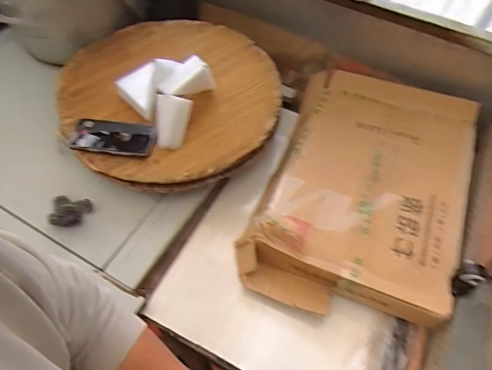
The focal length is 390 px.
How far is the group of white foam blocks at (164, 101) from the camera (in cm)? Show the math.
Opposite edges: (123, 76), (178, 148)
Physical span ≈ 18.2 cm
Span in the image = √((178 − 123)² + (148 − 76)²) = 91 px
Distance from the camera = focal length × physical span / span in the image = 390 × 18.2 / 91 = 78.0 cm
